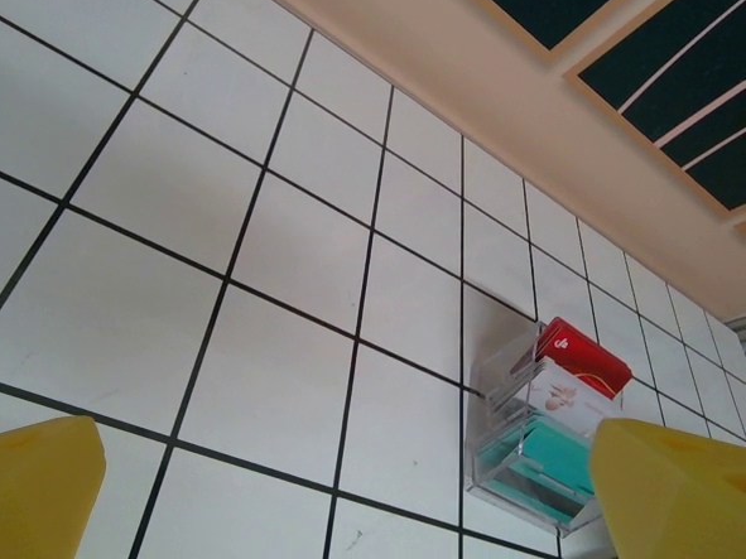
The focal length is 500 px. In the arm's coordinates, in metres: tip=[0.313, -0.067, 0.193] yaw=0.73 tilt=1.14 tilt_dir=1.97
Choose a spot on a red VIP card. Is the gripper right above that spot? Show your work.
Red VIP card: at (562, 343)
Spot straight below the gripper: (109, 521)
Gap right in the picture: about 0.268 m
Gap up in the picture: about 0.124 m
Picture right, in the arm's axes = (cos(yaw), sin(yaw)) = (cos(0.73), sin(0.73)) = (0.745, 0.667)
Picture up, in the arm's axes = (-sin(yaw), cos(yaw)) = (-0.667, 0.745)
Move = gap right * picture right + gap up * picture up = 0.268 * (0.745, 0.667) + 0.124 * (-0.667, 0.745) = (0.117, 0.271) m
Target = tip + move = (0.313, -0.067) + (0.117, 0.271) = (0.430, 0.204) m
Distance to move = sqrt(0.117^2 + 0.271^2) = 0.295 m
Lined up (within 0.02 m)? 0.295 >= 0.02, so no
